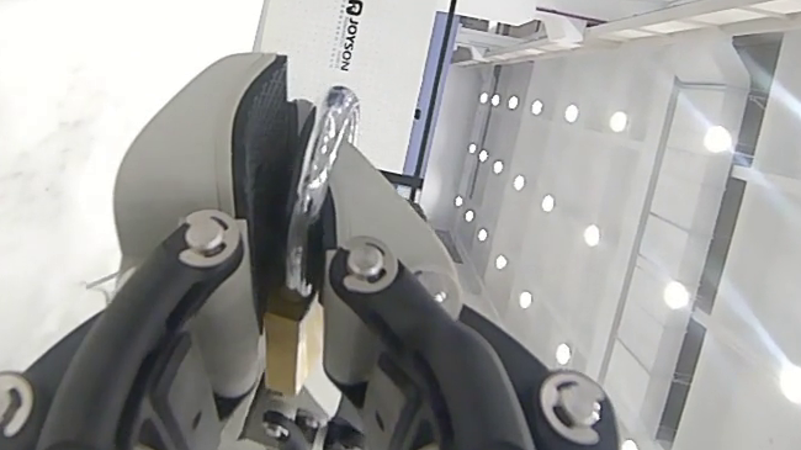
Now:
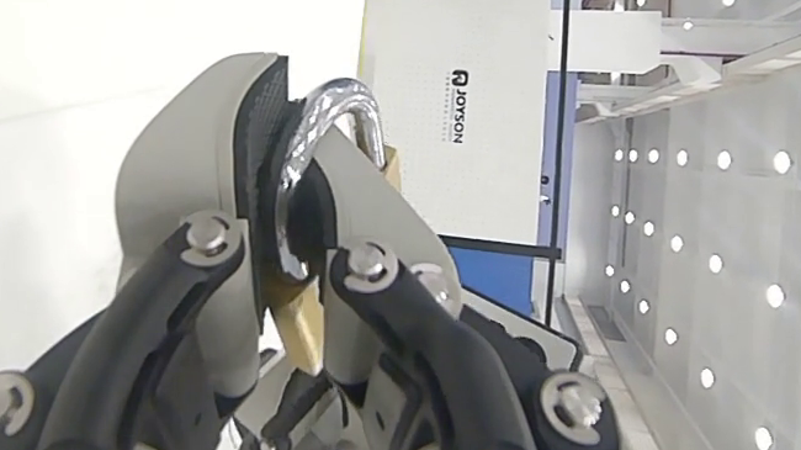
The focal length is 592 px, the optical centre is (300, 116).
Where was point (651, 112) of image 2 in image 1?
[517, 62]
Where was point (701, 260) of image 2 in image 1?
[537, 199]
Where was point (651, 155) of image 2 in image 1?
[511, 102]
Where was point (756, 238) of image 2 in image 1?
[585, 185]
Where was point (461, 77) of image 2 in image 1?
[355, 6]
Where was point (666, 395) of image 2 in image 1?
[489, 312]
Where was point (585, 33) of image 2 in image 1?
out of view
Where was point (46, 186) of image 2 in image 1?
out of view
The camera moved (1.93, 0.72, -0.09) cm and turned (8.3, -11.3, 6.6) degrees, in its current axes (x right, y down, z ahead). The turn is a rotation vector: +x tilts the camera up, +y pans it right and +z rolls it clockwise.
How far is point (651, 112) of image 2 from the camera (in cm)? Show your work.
Same point in image 1: (517, 62)
Lens distortion: small
Without the rotation = (517, 62) rotated by (-8.3, 11.3, -6.6) degrees = (656, 113)
Parallax in x = 656 - 651 = 5 px, too small to triangulate
Depth by eye ≈ 638.6 cm
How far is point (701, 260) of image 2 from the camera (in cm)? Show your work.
Same point in image 1: (537, 199)
Lens distortion: too large to triangulate
Depth by eye ≈ 590.0 cm
